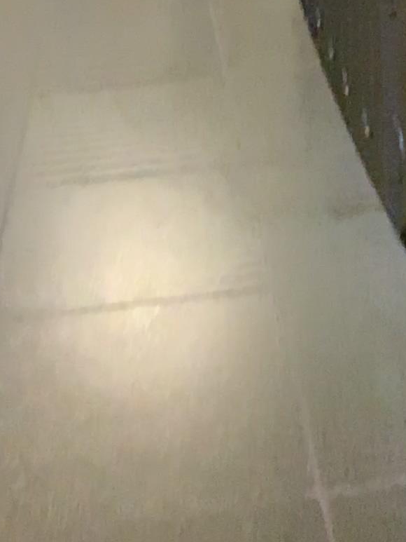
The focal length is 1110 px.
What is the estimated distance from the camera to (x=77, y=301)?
8.72 feet

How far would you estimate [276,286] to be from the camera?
264 centimetres

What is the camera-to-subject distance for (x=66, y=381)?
2415 mm

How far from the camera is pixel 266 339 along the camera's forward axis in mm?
2474

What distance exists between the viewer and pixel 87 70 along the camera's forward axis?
388 cm

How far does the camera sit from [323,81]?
3658mm

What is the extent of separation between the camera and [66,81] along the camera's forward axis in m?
3.81

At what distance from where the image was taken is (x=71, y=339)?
2.54 meters
